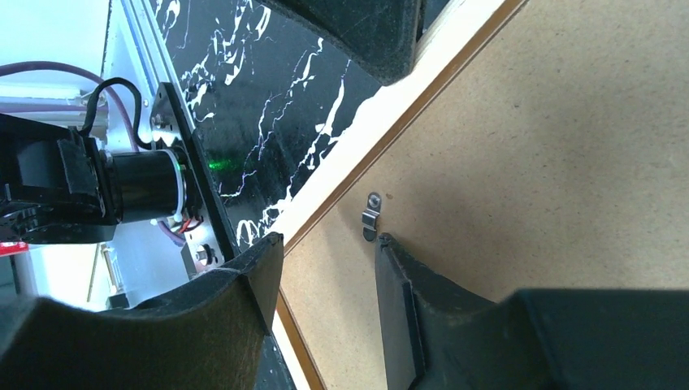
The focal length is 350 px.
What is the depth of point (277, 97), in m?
0.216
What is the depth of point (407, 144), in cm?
13.8
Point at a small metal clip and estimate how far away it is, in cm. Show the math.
Location: (371, 213)
Endpoints: (367, 239), (374, 193)
Size in pixels = sqrt((374 - 367)^2 + (239 - 193)^2) = 47 px
Real size: about 2.2 cm
Distance = focal length * real size / size in pixels = 350 * 2.2 / 47 = 16.4 cm
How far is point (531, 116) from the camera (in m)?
0.105
